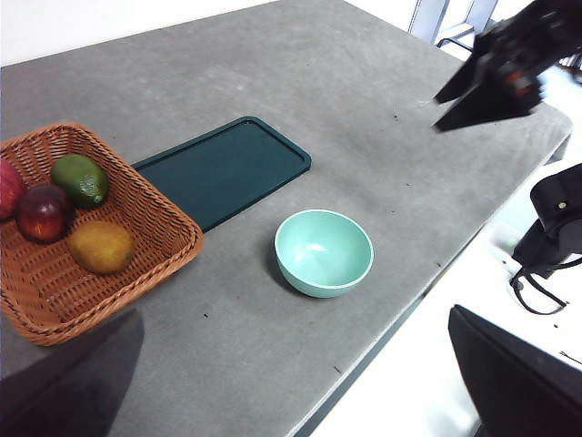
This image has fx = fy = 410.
**Seen from the wrist camera, if a straight sideways move brings the gripper against the golden fruit, which side of the golden fruit, right or left, gets touched?**
right

**Counting everything to the gripper's left as seen by the camera, is the dark red fruit @ (45, 212) one of the things counted?**
yes

**Which way should the golden fruit slide to get closer to the centre of the photo, left or right?**
right

